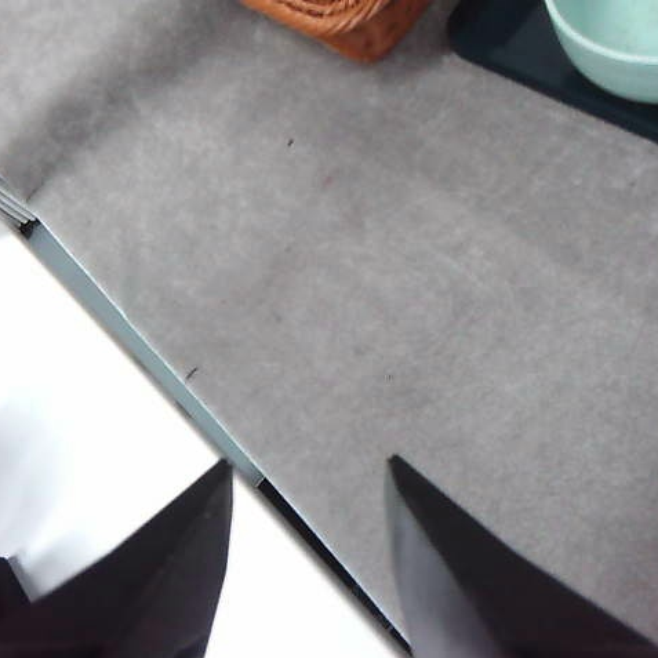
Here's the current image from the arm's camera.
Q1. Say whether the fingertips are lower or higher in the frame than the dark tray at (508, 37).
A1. Lower

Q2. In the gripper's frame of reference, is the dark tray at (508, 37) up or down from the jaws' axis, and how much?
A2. Up: 0.098 metres

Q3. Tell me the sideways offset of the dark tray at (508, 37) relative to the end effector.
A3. Right: 0.114 metres

